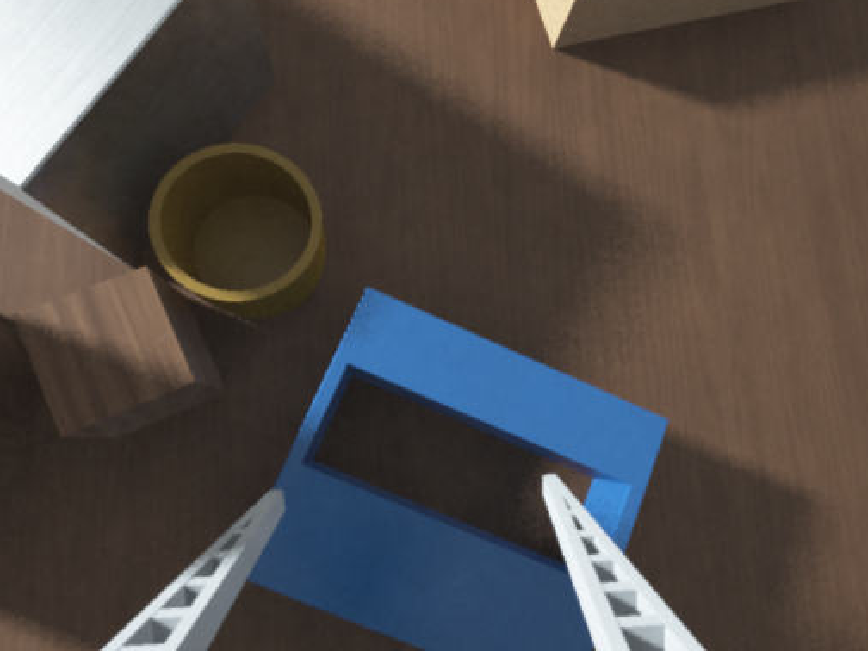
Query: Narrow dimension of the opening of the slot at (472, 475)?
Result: 4.0 centimeters.
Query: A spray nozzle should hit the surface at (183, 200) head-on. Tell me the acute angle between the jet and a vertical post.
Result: 89°.
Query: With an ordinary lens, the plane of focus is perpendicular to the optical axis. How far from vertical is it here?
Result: 78°.
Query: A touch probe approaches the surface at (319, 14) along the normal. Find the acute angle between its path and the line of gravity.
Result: 0°.
